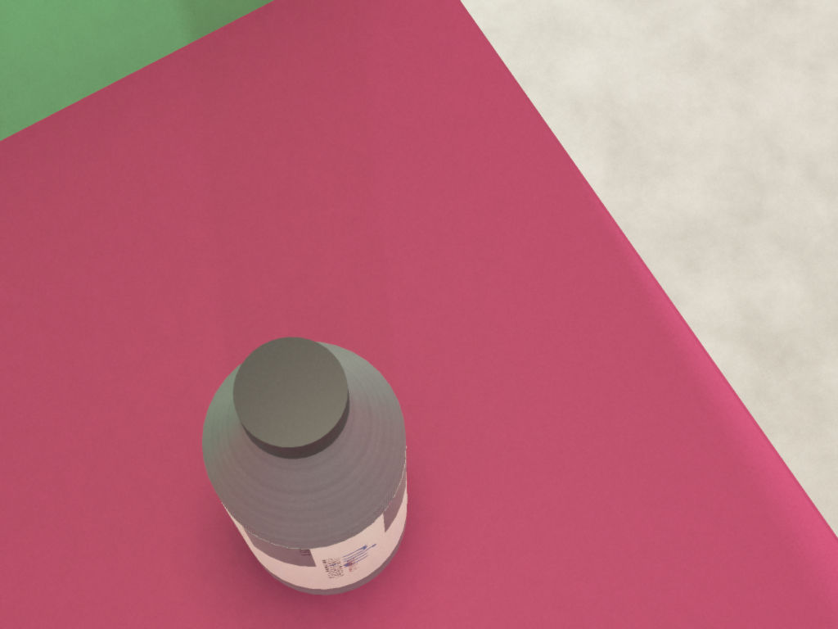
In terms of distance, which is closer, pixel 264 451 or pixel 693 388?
pixel 264 451

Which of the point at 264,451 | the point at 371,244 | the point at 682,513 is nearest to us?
the point at 264,451

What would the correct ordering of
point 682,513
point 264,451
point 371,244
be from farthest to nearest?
point 371,244, point 682,513, point 264,451

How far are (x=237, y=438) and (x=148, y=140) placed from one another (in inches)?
8.50

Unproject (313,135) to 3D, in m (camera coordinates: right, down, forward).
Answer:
(-0.042, -0.072, 0.573)

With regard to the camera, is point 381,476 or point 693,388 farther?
point 693,388

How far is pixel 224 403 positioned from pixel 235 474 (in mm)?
21

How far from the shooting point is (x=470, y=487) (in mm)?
526

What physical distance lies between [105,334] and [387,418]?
0.581 ft

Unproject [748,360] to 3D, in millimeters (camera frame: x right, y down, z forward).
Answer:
(273, 38, 1176)

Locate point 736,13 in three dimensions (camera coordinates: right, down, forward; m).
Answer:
(0.287, -0.273, 1.285)

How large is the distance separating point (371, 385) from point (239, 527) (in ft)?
0.219

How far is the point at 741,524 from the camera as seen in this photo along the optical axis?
0.522m

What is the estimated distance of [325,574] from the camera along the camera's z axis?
18.44 inches

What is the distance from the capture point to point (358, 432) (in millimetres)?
393

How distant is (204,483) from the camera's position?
1.725 feet

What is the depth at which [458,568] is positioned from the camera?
1.692 ft

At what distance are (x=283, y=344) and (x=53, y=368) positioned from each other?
196 mm

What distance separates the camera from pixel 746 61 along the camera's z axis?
4.162 ft

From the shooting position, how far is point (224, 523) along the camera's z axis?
521mm

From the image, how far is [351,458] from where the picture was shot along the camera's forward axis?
15.46 inches

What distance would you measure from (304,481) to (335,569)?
8.2 centimetres
